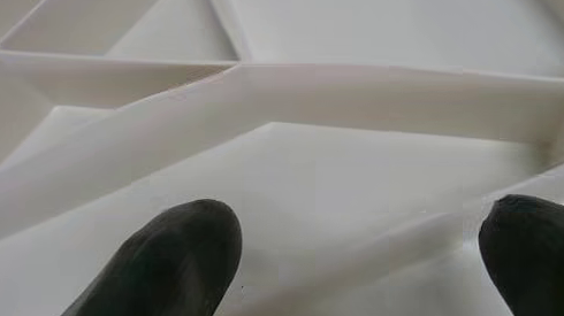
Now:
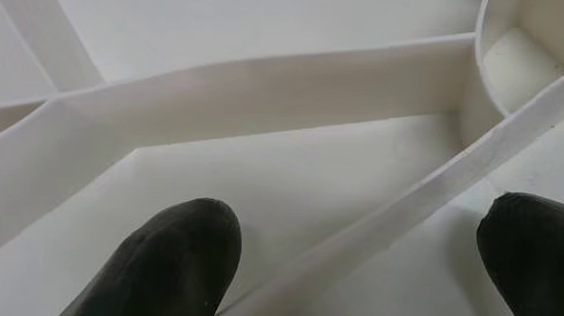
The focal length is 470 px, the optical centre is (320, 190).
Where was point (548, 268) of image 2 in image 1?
on the gripper
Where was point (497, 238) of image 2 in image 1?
on the gripper
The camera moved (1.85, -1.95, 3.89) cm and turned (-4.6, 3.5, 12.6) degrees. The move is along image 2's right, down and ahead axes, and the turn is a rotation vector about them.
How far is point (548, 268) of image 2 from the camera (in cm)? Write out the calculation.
Same point in image 1: it moves with the camera, so can't triangulate
Estimated depth ≈ 7.7 cm
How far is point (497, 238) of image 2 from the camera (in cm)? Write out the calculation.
Same point in image 1: it moves with the camera, so can't triangulate
Estimated depth ≈ 9.4 cm
